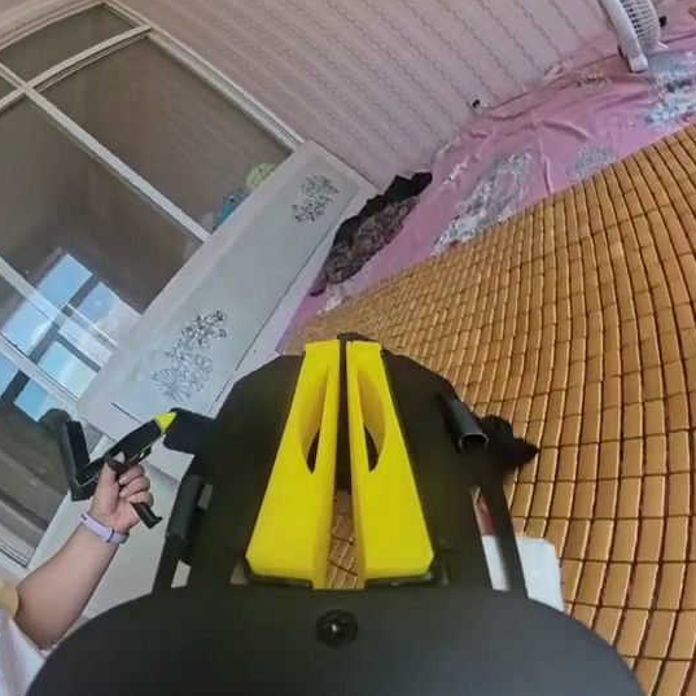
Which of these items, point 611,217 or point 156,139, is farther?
point 156,139

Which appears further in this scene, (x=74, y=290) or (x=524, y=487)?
(x=74, y=290)

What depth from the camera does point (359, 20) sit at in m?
1.117

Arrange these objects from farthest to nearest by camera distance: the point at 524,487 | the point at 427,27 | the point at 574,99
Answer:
the point at 427,27, the point at 574,99, the point at 524,487

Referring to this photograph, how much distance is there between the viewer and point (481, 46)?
1.034 m

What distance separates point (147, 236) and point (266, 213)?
560 millimetres

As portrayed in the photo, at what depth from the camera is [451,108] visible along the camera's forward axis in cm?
130.5

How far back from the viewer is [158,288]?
57.47 inches

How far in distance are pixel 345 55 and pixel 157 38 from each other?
1155mm

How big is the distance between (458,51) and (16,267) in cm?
198.0

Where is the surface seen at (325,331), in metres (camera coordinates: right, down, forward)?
(-0.068, -0.052, 1.112)

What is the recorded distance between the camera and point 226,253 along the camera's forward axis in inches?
58.01

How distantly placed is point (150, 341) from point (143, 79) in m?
1.446

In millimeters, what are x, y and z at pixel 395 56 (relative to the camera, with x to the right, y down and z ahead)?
(206, -1195, 1203)

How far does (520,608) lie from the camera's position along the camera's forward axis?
0.147 ft

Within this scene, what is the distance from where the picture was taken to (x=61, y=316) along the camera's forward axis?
1.204 metres

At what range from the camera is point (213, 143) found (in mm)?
1631

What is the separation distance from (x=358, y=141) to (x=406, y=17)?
25.71 inches

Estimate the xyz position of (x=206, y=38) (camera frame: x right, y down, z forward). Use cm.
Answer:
(-71.7, -158.8, 136.9)

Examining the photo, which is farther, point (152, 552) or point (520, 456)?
point (152, 552)

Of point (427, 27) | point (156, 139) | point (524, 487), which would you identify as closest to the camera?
point (524, 487)

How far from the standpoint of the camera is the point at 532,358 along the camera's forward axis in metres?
0.438

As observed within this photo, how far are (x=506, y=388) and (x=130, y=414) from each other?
1336mm
